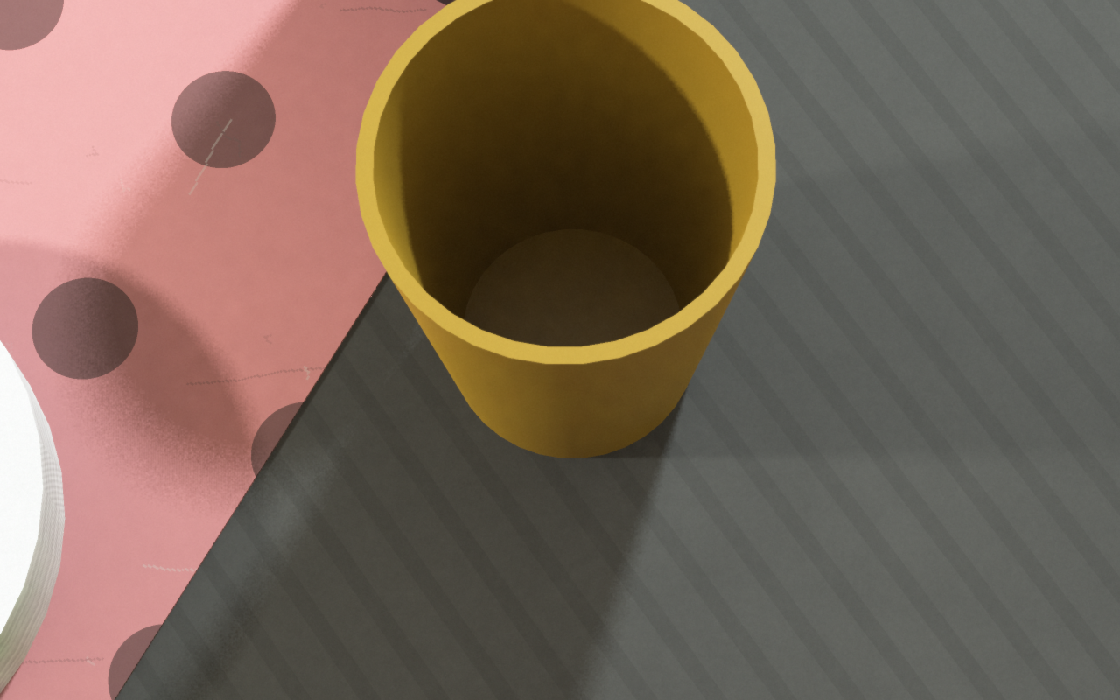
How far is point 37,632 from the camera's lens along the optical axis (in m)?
0.582

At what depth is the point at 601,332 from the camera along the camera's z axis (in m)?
0.595

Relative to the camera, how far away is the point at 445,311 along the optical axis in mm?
497

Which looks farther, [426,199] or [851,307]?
[851,307]

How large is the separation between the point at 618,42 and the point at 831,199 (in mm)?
93

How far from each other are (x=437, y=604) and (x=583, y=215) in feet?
0.272

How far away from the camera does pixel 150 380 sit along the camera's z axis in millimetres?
597

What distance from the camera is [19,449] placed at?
1.864ft

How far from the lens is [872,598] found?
582 millimetres

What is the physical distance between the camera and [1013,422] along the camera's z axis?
592mm

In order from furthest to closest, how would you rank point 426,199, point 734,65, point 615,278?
point 615,278, point 426,199, point 734,65

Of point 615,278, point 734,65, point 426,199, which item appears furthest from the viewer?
point 615,278

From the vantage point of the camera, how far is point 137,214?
0.608 meters

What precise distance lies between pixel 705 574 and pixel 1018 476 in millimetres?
65

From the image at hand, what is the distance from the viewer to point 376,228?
1.645ft

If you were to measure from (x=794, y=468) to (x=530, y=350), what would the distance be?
11.1cm

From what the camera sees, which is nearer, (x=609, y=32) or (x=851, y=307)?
(x=609, y=32)

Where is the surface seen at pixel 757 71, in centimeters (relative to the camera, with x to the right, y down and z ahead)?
(4.1, -5.8, 61.6)

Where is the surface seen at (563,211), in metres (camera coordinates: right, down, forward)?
(0.001, -0.028, 0.594)

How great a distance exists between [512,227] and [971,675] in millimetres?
126

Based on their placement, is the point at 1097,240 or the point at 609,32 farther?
the point at 1097,240

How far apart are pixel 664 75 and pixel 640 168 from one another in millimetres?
40

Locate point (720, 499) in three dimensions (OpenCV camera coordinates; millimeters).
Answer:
(32, 30, 589)
